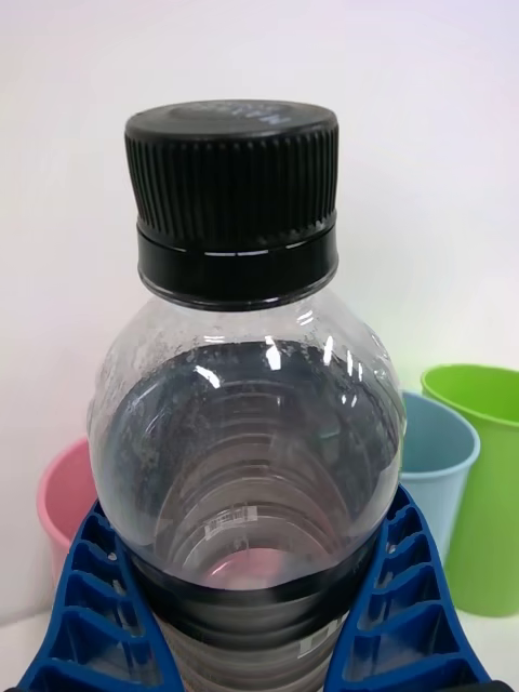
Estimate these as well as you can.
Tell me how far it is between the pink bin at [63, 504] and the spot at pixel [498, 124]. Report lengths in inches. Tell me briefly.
That's roughly 21.9 in.
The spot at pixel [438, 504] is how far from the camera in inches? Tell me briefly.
It's roughly 12.2 in from the lens.
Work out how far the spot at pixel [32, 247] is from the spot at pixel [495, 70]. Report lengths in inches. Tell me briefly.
The distance is about 18.9 in.
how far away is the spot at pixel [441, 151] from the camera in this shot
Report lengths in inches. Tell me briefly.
The spot at pixel [441, 151] sits about 17.3 in away.
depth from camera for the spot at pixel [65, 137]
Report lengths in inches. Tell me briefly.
Somewhere near 12.3 in.
